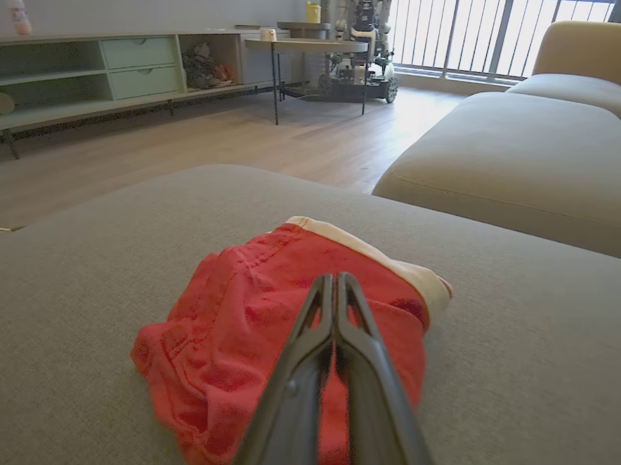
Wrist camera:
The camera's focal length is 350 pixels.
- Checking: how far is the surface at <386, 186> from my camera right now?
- The surface at <386, 186> sits about 66.1 cm away.
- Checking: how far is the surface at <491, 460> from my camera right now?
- The surface at <491, 460> sits about 16.0 cm away.
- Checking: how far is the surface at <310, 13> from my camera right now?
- The surface at <310, 13> sits about 292.5 cm away.
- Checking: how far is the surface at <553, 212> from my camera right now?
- The surface at <553, 212> sits about 52.1 cm away.
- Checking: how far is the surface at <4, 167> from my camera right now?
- The surface at <4, 167> sits about 158.7 cm away.
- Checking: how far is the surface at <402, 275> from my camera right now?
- The surface at <402, 275> sits about 20.2 cm away.
